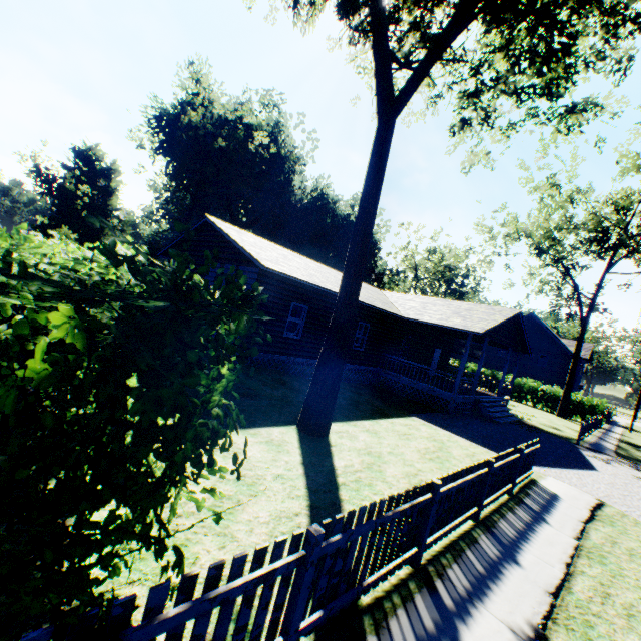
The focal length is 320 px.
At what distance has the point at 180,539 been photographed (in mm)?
4055

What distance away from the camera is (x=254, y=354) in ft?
7.52

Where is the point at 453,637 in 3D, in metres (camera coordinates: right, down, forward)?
(1.48, 3.52, 3.56)

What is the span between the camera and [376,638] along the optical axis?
10.9 ft

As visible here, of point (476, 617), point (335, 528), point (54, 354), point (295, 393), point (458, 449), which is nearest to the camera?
point (54, 354)

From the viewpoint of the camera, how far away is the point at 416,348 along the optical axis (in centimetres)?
2297

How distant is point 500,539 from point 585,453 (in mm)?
14282

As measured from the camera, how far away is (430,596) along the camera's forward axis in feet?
13.3

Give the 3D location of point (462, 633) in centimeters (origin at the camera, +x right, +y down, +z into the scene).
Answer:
(161, 356, 364)

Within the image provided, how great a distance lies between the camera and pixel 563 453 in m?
14.7

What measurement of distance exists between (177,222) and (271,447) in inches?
257

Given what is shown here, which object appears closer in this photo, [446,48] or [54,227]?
[446,48]

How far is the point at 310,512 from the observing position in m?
5.32

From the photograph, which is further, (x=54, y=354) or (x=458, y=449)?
(x=458, y=449)

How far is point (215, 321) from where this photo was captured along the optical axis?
7.48 feet

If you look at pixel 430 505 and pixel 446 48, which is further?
pixel 446 48

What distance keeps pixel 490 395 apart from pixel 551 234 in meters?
16.0

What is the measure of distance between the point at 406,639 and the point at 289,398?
871 cm

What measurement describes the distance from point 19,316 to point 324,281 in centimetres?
1385

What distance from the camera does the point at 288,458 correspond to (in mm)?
7055

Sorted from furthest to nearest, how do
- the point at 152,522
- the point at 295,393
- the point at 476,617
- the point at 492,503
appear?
1. the point at 295,393
2. the point at 492,503
3. the point at 476,617
4. the point at 152,522

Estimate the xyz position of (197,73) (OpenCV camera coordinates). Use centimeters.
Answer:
(-1619, -3257, 4228)

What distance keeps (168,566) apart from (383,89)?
37.9ft
